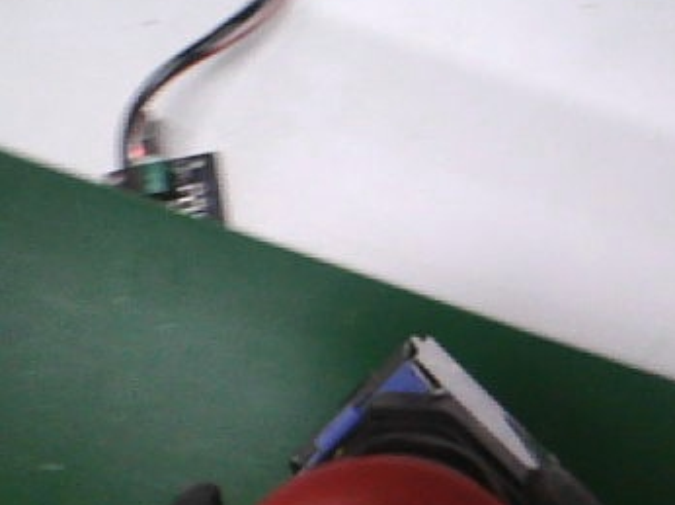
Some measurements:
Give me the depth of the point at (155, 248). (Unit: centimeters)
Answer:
roughly 23.4 cm
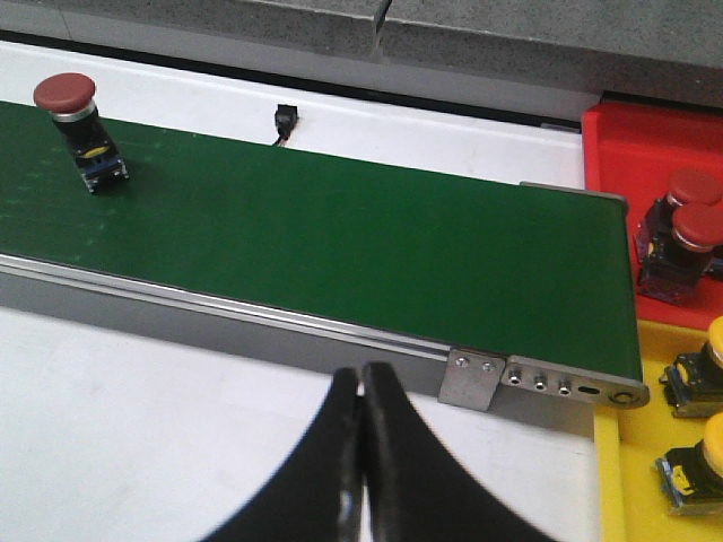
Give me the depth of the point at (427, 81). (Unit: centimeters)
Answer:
roughly 57.1 cm
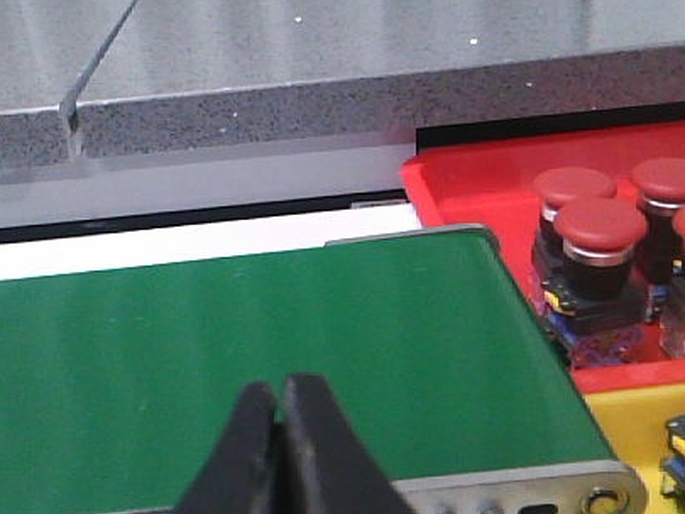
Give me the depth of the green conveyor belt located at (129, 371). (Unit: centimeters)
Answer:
roughly 31.2 cm
